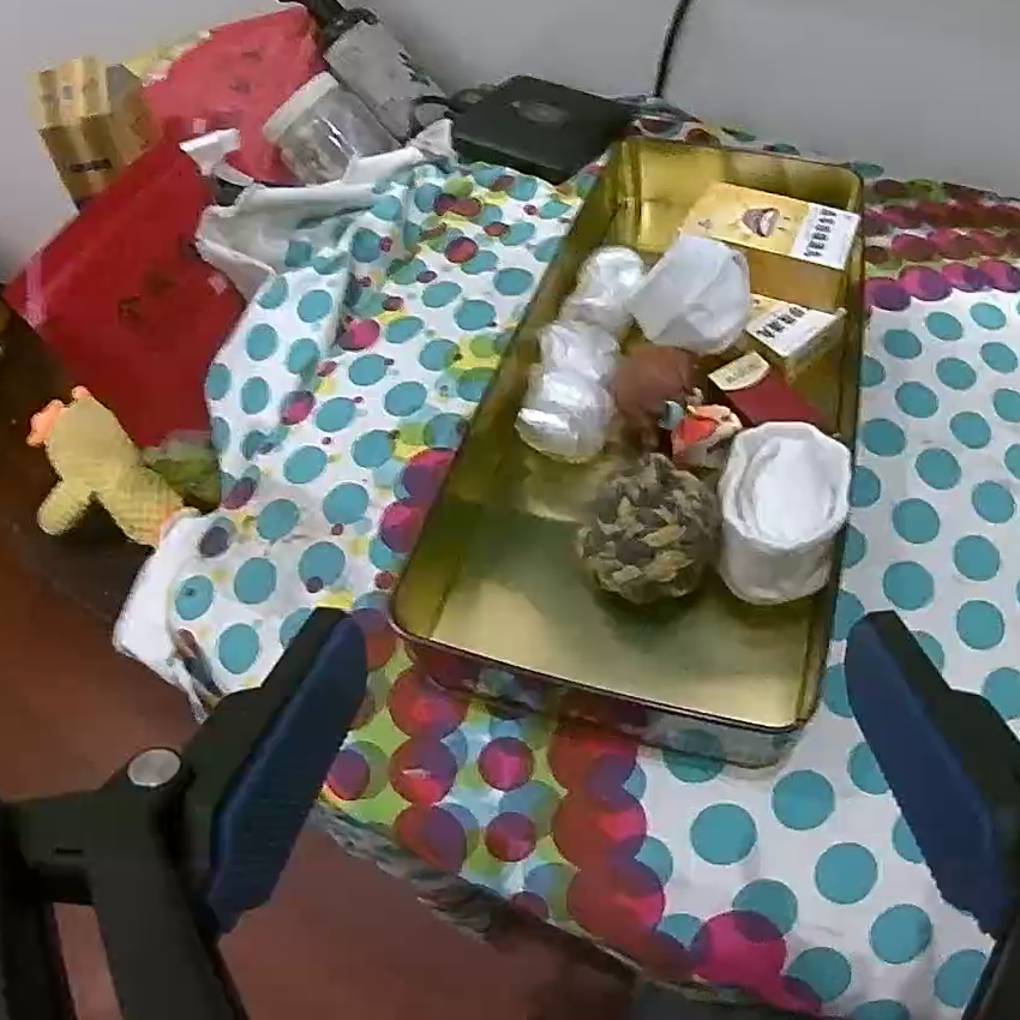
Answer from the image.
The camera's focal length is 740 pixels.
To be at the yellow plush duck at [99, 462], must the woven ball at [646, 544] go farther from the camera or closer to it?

farther

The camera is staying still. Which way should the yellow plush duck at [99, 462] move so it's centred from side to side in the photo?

right

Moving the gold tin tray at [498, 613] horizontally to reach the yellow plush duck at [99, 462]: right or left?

left

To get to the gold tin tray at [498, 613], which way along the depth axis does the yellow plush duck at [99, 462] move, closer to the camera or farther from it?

closer

